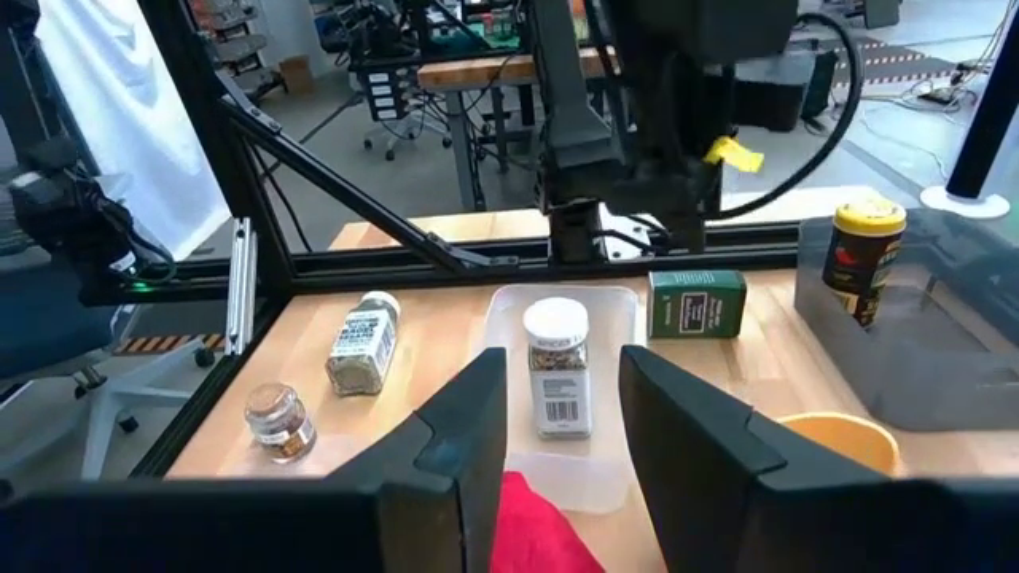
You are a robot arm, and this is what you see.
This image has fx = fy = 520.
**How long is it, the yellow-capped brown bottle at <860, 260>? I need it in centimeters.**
8.5 centimeters.

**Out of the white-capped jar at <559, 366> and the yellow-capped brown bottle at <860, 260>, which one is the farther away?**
The yellow-capped brown bottle.

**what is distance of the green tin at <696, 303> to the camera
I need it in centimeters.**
46.6 centimeters.

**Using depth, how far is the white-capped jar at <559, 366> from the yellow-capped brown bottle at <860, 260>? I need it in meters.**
0.276 meters.

